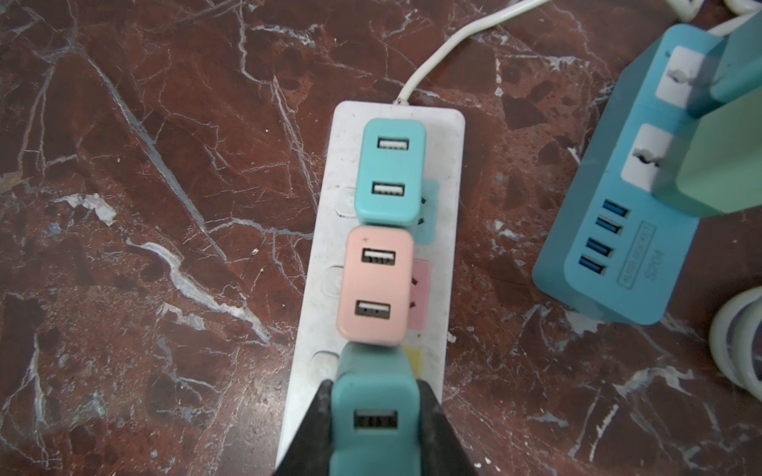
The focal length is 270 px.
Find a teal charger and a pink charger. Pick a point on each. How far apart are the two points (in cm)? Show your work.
Teal charger: pixel (389, 169), depth ≈ 10.5 cm
Pink charger: pixel (375, 284), depth ≈ 9.8 cm
Gap across the image ≈ 4.1 cm
Depth gap = 10.5 − 9.8 = 0.7 cm
Total distance = √(gap across the image² + depth gap²) = √(4.1² + 0.7²) = 4.2 cm
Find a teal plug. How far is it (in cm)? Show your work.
Position in the image: (373, 396)
Edge pixels: (330, 409), (420, 409)
Size in pixels = 420 − 330 = 90 px
Physical size ≈ 2.6 cm
Distance = focal length × physical size ÷ size in pixels = 270 × 2.6 ÷ 90 = 7.8 cm
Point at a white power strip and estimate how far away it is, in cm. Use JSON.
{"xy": [449, 165], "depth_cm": 15.1}
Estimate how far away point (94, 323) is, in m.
0.186
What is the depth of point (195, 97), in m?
0.210
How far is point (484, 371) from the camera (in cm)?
16.0
